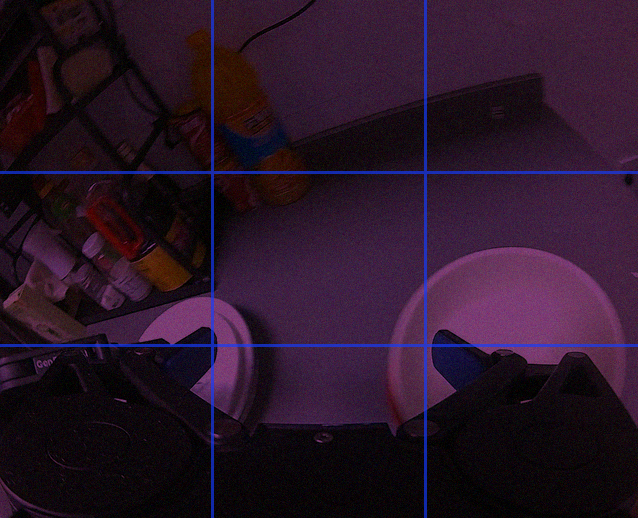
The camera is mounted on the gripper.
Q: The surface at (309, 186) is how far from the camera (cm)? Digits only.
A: 49.2
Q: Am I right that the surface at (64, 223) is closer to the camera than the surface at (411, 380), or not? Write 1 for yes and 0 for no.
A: 0
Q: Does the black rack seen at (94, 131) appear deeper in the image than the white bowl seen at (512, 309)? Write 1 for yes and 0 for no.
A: 1
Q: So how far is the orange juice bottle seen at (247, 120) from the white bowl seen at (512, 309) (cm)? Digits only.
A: 34.8
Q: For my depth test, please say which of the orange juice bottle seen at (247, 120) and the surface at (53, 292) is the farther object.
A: surface at (53, 292)
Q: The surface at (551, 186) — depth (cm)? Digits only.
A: 32.3
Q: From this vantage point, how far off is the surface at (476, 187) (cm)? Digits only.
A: 36.9
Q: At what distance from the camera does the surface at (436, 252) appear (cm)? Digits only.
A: 33.9
